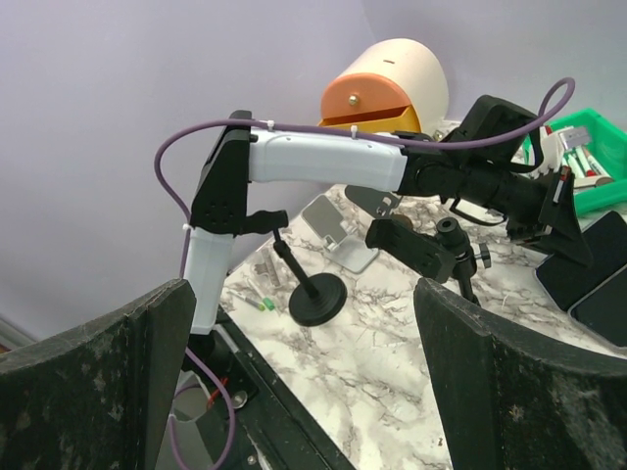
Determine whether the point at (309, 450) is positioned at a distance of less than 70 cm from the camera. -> Yes
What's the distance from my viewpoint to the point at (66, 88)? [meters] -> Approx. 0.668 m
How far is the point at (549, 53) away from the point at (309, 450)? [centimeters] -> Approx. 77.6 cm
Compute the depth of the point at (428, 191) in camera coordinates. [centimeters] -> Approx. 46.6 cm
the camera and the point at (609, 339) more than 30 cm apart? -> Yes
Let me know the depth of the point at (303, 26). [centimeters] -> Approx. 87.3 cm
